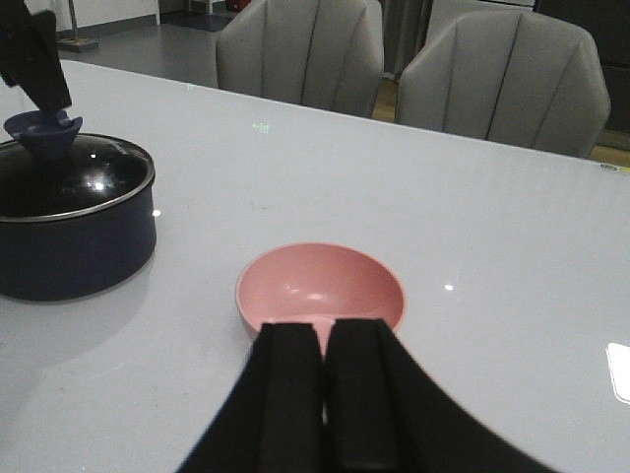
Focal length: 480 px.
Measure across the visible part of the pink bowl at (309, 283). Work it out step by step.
Physical size ≈ 13.5 cm
Opposite edges: (236, 298), (405, 298)
Apparent size = 405 − 236 = 169 px
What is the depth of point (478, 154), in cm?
80.7
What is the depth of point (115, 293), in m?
0.452
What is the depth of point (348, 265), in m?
0.444
